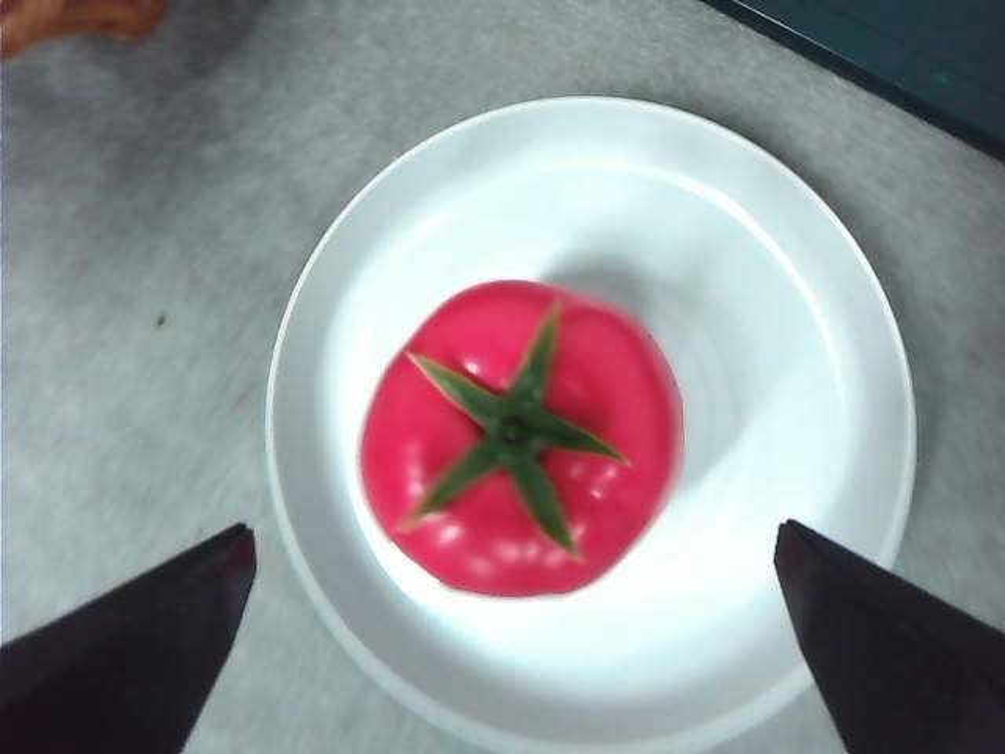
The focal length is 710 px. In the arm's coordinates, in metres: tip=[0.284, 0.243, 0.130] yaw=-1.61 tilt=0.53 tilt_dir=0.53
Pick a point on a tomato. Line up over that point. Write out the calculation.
Tomato: at (522, 451)
Going straight down, the gripper lands at: (554, 525)
Offset right in the image ~ -0.007 m
Offset up in the image ~ 0.016 m
Image right, in the arm's axes = (cos(yaw), sin(yaw)) = (cos(-1.61), sin(-1.61)) = (-0.039, -0.999)
Image up, in the arm's axes = (-sin(yaw), cos(yaw)) = (0.999, -0.039)
Move = offset right * image right + offset up * image up = -0.007 * (-0.039, -0.999) + 0.016 * (0.999, -0.039) = (0.016, 0.006) m
New position = tip + move = (0.284, 0.243) + (0.016, 0.006) = (0.300, 0.249) m
Distance to move = sqrt(0.016**2 + 0.006**2) = 0.017 m
Already lined up (within 0.02 m)? 0.017 < 0.02, so yes
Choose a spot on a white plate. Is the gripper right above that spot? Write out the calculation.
White plate: at (639, 204)
Going straight down, the gripper lands at: (554, 525)
Offset right in the image ~ 0.009 m
Offset up in the image ~ 0.087 m
Image right, in the arm's axes = (cos(yaw), sin(yaw)) = (cos(-1.61), sin(-1.61)) = (-0.039, -0.999)
Image up, in the arm's axes = (-sin(yaw), cos(yaw)) = (0.999, -0.039)
Move = offset right * image right + offset up * image up = 0.009 * (-0.039, -0.999) + 0.087 * (0.999, -0.039) = (0.087, -0.012) m
New position = tip + move = (0.284, 0.243) + (0.087, -0.012) = (0.371, 0.231) m
Distance to move = sqrt(0.087**2 + (-0.012)**2) = 0.088 m
Lined up (within 0.02 m)? 0.088 >= 0.02, so no
